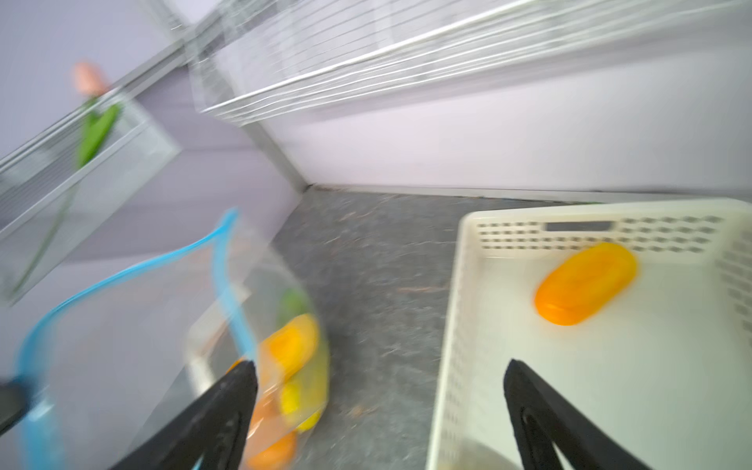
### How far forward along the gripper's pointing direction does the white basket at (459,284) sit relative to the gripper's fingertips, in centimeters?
19.1 centimeters

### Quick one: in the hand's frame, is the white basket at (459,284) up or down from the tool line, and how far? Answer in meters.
0.107 meters down

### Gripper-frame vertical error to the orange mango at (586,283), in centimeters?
8.4 centimeters down

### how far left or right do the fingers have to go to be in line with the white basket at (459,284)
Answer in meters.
0.095 meters to the right

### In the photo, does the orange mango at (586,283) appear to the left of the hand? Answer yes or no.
No

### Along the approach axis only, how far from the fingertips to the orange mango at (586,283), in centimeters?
16.3 centimeters

